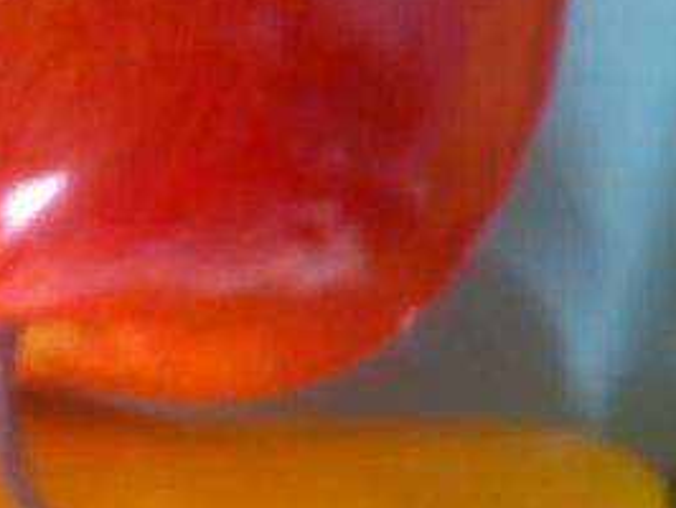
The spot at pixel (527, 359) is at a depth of 12.1 cm.
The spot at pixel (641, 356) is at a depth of 11.9 cm.
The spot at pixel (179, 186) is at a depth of 9.3 cm.
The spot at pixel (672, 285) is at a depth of 11.8 cm.
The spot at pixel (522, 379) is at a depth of 12.2 cm.
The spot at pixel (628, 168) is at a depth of 11.7 cm.
